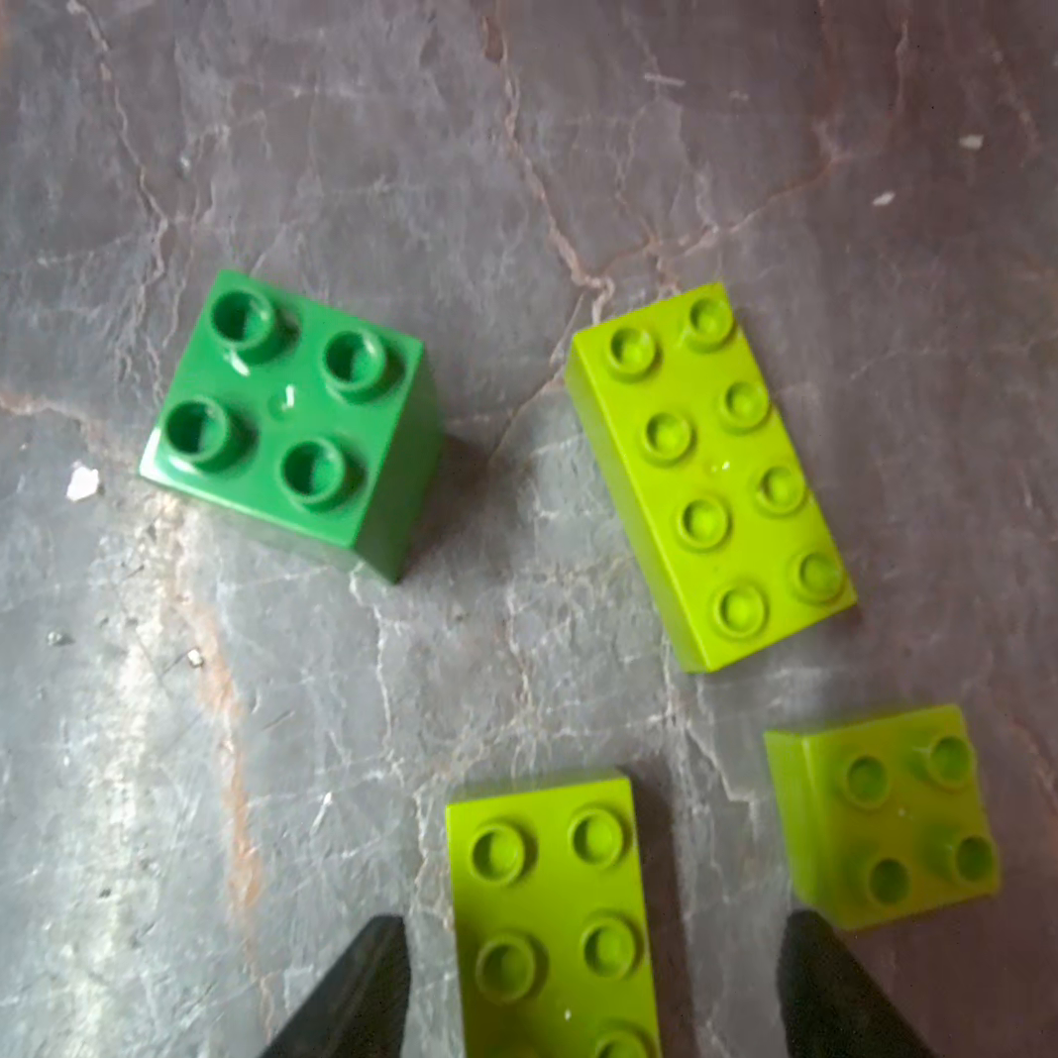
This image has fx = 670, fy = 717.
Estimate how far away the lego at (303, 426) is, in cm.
8.8
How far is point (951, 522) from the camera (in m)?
0.149
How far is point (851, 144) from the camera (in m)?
0.159
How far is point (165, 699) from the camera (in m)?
0.125
